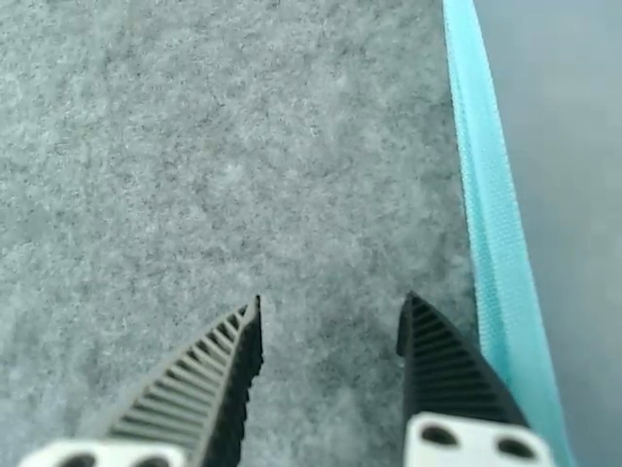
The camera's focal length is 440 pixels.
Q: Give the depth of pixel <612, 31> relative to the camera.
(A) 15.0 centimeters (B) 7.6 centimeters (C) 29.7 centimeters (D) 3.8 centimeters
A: (A) 15.0 centimeters
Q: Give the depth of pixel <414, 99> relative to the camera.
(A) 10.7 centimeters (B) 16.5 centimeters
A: (B) 16.5 centimeters
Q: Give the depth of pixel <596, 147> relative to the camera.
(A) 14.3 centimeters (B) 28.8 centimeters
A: (A) 14.3 centimeters
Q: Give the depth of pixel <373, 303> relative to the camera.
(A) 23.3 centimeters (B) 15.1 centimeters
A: (B) 15.1 centimeters
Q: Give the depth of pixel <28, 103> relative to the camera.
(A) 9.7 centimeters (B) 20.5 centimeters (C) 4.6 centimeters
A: (B) 20.5 centimeters
